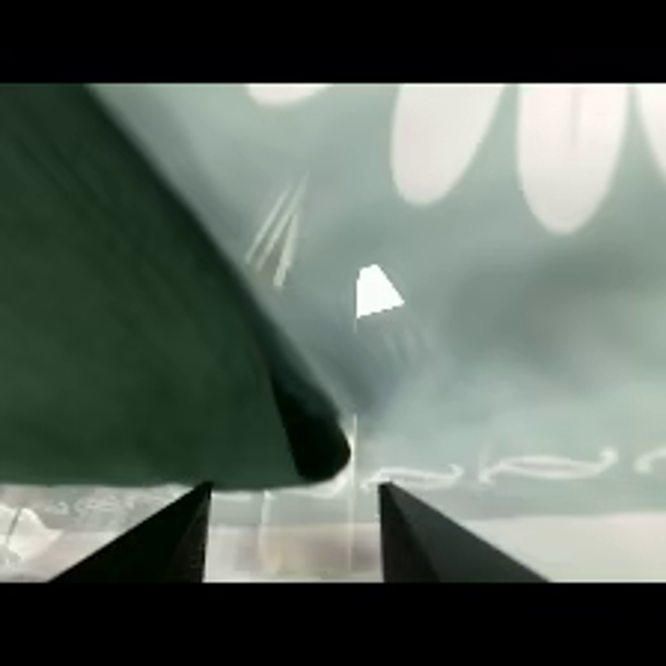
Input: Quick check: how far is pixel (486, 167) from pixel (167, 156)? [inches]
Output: approx. 2.6 inches
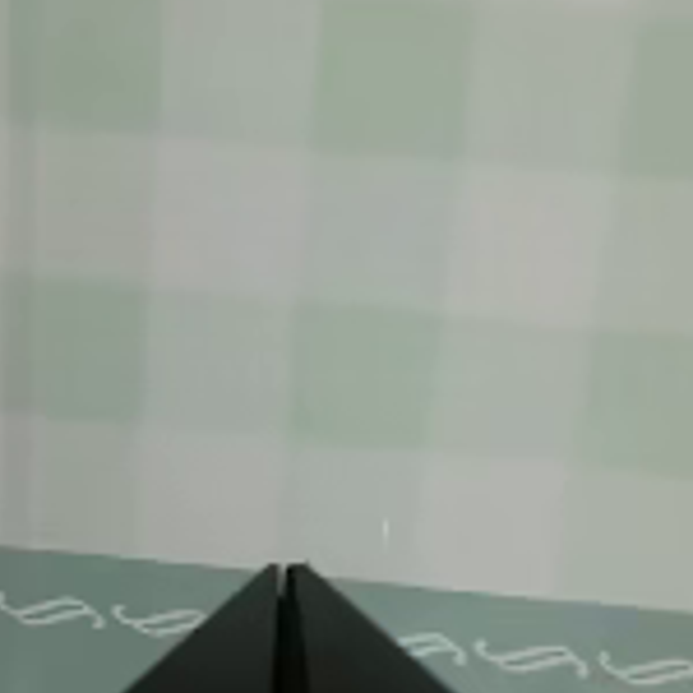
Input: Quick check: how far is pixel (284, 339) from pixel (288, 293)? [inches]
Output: approx. 0.5 inches
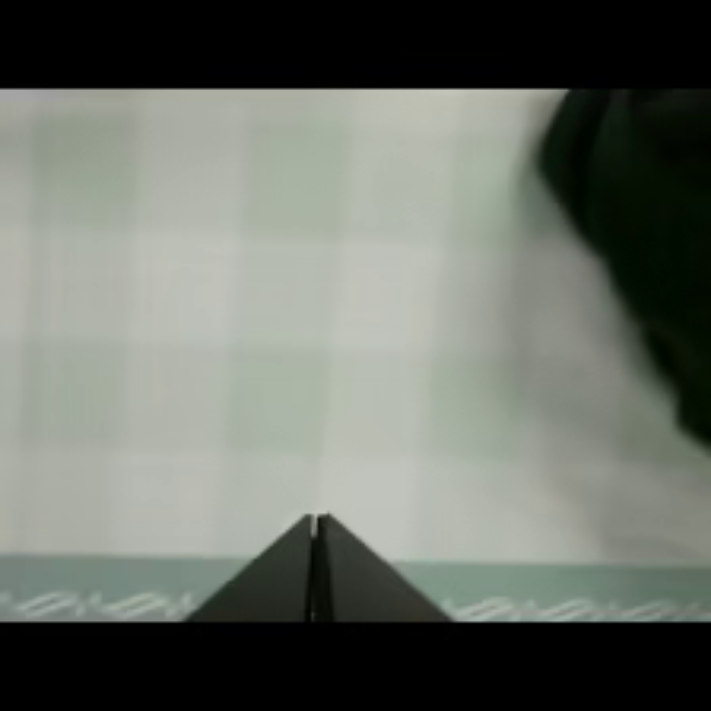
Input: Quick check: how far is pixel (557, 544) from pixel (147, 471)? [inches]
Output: approx. 6.8 inches
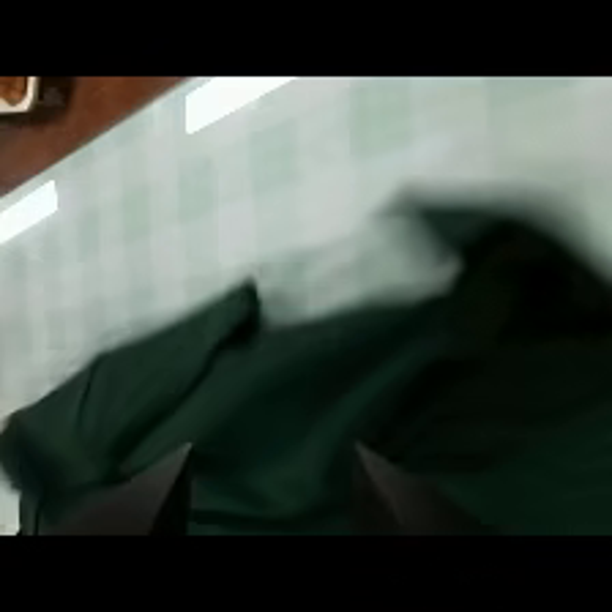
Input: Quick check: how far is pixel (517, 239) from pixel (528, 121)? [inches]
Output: approx. 2.0 inches
